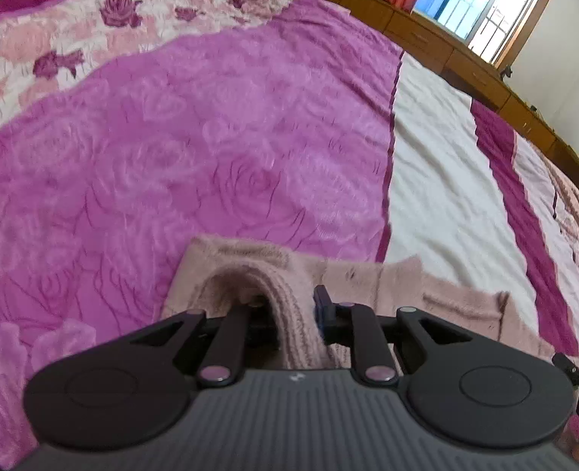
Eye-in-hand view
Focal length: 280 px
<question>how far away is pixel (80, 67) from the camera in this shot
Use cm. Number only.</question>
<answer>25.3</answer>
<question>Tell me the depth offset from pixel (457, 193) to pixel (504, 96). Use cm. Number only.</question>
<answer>119.6</answer>
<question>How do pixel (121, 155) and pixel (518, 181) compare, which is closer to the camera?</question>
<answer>pixel (121, 155)</answer>
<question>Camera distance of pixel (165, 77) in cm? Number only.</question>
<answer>29.5</answer>
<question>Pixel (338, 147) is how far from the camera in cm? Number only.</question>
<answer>33.7</answer>
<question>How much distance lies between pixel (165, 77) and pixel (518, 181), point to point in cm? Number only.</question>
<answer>86.0</answer>
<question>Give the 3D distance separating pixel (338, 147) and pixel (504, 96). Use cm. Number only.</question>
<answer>230.2</answer>
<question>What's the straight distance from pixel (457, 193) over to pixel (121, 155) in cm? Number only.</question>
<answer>43.5</answer>
